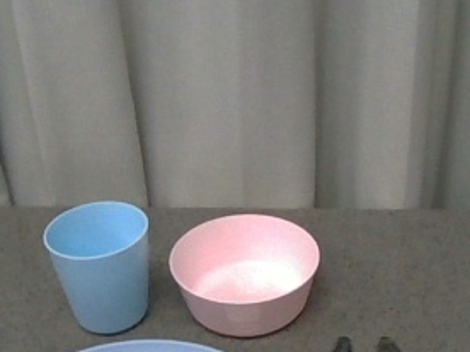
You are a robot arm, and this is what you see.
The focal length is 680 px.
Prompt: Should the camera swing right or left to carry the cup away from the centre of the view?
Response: right

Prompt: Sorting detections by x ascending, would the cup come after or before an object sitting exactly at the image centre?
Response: before

